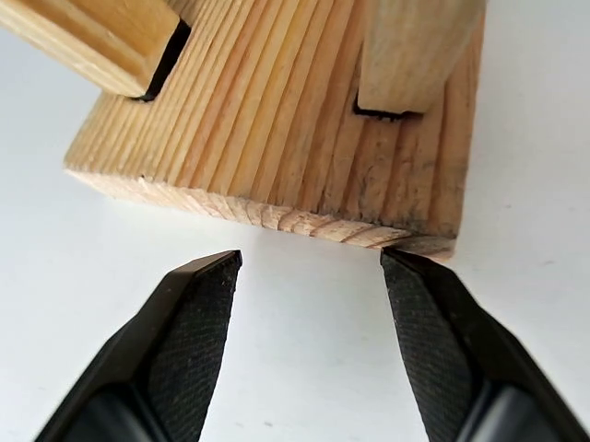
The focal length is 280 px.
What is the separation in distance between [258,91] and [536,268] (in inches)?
4.72

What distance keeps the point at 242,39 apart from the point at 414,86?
0.08 meters

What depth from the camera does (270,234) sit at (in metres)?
0.12

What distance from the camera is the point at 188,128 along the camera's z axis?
114mm

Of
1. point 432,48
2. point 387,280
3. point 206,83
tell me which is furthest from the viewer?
point 206,83

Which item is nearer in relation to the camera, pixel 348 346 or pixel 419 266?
pixel 419 266

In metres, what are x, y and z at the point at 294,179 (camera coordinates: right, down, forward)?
(-0.003, -0.020, 0.096)

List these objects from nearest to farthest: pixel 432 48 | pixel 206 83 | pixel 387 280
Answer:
pixel 432 48, pixel 387 280, pixel 206 83

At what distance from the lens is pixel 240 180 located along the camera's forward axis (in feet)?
0.33

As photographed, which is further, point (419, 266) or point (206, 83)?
point (206, 83)

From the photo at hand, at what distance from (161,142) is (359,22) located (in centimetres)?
9.2

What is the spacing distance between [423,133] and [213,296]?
79 millimetres

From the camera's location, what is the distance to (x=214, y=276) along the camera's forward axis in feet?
0.25

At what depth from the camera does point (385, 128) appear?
8.9 centimetres

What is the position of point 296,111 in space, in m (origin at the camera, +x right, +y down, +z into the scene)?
(-0.002, -0.047, 0.103)

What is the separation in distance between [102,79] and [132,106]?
0.046ft

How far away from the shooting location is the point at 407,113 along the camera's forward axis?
0.288 ft

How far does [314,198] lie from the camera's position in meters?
0.09

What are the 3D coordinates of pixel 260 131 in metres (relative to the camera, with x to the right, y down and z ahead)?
(-0.016, -0.040, 0.104)

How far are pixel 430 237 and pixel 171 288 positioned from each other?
70mm

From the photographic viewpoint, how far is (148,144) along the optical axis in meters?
0.12

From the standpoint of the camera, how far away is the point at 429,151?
8.4 centimetres

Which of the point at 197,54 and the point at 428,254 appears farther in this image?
the point at 197,54
